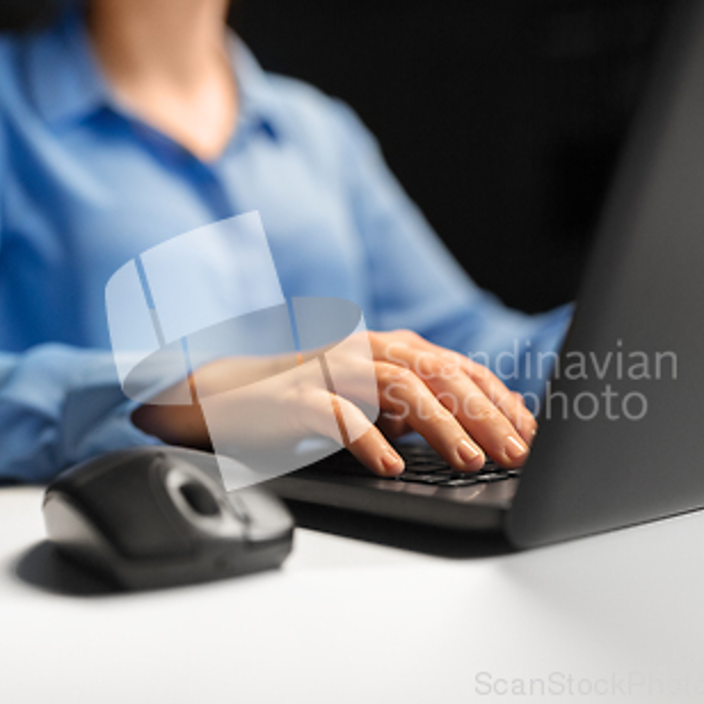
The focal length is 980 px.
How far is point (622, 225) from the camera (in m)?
0.335
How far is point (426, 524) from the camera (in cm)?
40.4
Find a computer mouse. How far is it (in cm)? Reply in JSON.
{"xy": [163, 520], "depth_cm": 34.8}
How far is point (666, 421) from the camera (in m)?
0.377
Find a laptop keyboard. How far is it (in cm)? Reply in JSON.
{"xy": [430, 469], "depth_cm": 47.3}
